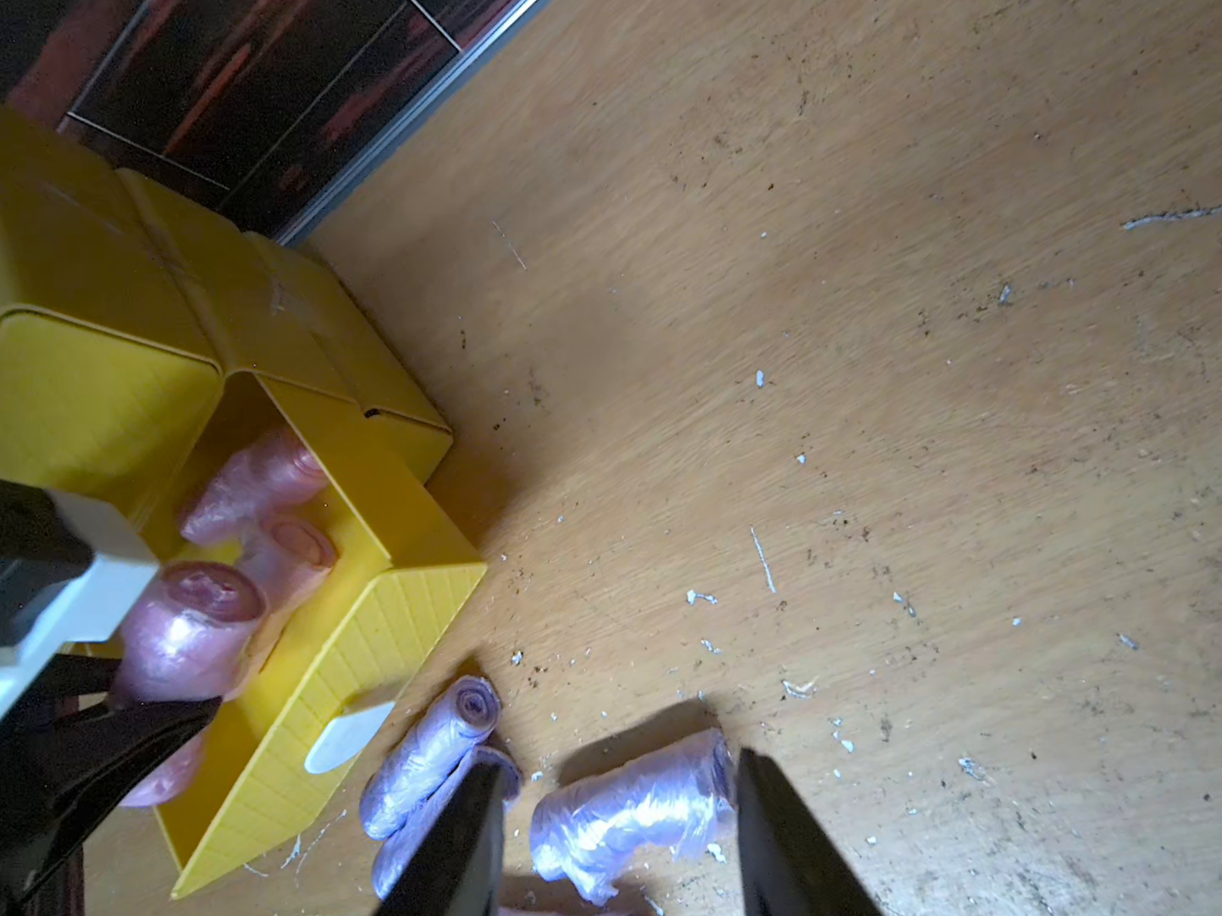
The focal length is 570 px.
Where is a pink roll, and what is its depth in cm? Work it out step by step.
Location: (270, 477)
Opposite edges: (230, 457), (260, 517)
Size in pixels = sqrt((260 - 230)**2 + (517 - 457)**2) = 67 px
Actual size ~ 3.4 cm
Depth = focal length * actual size / size in pixels = 570 * 3.4 / 67 = 28.9 cm
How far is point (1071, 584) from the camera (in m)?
0.227
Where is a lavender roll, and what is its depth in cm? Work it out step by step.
Location: (462, 716)
Opposite edges: (362, 823), (491, 687)
Size in pixels = sqrt((491 - 362)**2 + (823 - 687)**2) = 187 px
Actual size ~ 10.7 cm
Depth = focal length * actual size / size in pixels = 570 * 10.7 / 187 = 32.6 cm
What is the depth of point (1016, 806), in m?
0.227
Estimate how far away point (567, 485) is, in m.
0.343
